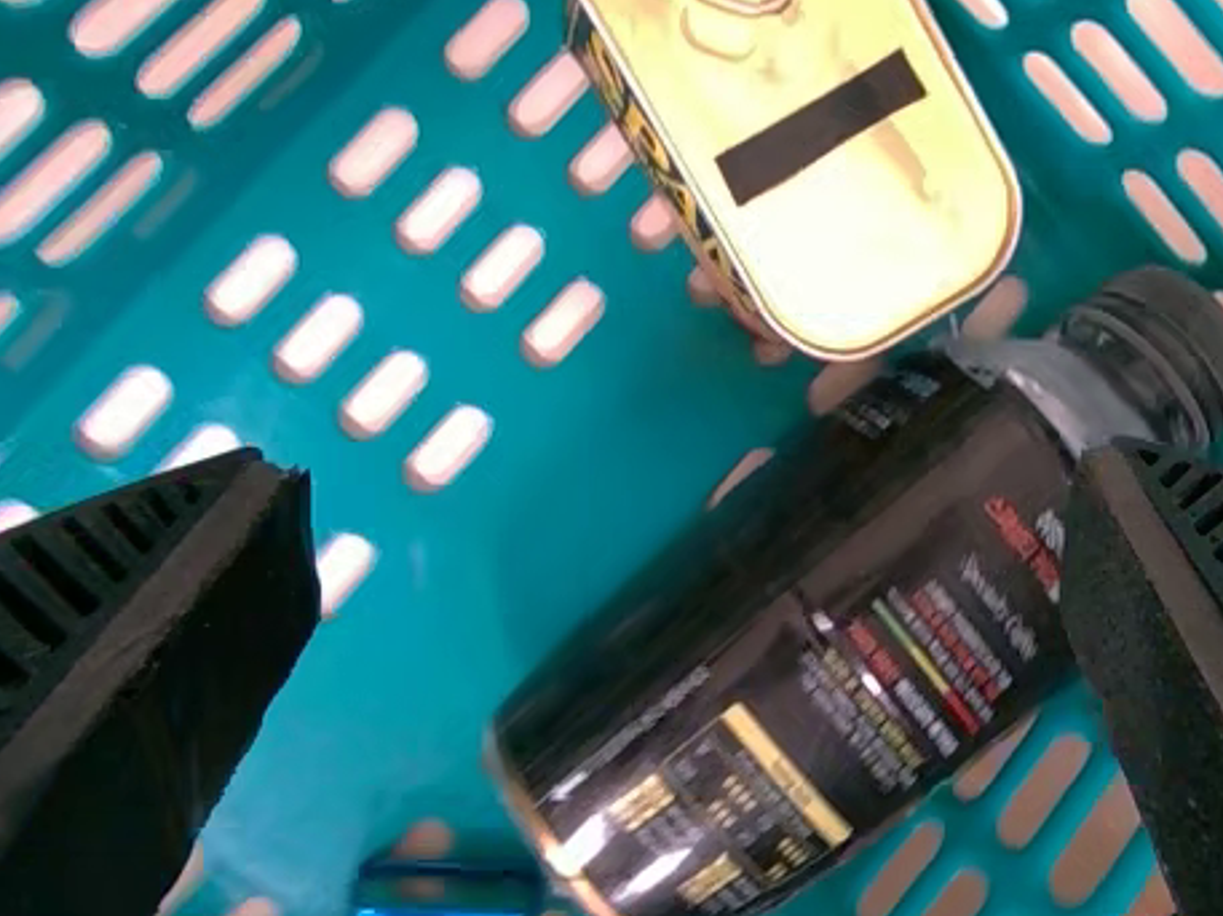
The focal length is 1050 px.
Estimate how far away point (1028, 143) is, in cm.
24.1
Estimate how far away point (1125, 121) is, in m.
0.216
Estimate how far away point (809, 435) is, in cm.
21.3
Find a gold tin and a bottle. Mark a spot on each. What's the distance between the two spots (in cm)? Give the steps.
Gold tin: at (785, 76), depth: about 19.2 cm
Bottle: at (801, 654), depth: about 18.1 cm
Difference in the image plane: about 10.4 cm
Depth difference = 19.2 - 18.1 = 1.1 cm
Distance = sqrt(difference in the image plane^2 + depth difference^2) = sqrt(10.4^2 + 1.1^2) = 10.5 cm
